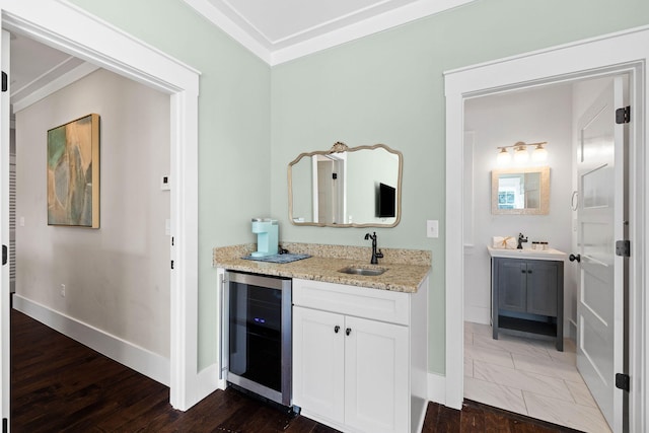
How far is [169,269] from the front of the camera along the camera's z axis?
213cm

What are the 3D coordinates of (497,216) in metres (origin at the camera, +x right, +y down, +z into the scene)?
(2.00, 0.00, 3.48)

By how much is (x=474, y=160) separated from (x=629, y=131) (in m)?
1.96

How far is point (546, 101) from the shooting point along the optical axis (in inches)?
127

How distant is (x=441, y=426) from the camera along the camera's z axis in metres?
1.77

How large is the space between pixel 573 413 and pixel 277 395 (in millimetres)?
1856

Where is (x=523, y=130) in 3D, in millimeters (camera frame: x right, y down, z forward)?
(2223, -962, 3359)

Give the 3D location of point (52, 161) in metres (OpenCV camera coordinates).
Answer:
(-2.81, -0.57, 3.11)

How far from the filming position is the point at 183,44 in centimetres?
193

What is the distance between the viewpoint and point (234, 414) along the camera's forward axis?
73.7 inches

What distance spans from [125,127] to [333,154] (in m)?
1.69

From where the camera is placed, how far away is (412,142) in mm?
2135

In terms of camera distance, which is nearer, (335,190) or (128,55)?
(128,55)

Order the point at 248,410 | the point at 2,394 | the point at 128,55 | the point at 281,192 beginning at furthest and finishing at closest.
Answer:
the point at 281,192 > the point at 248,410 > the point at 128,55 > the point at 2,394

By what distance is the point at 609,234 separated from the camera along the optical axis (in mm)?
1768

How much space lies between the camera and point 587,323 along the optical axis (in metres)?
2.12

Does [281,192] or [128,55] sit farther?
[281,192]

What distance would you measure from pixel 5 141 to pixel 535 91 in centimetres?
415

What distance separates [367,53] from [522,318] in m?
3.13

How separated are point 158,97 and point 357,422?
246 cm

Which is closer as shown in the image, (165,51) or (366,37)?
(165,51)

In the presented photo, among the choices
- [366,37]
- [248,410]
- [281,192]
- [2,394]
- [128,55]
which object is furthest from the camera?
[281,192]

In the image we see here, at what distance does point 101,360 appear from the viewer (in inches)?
98.2
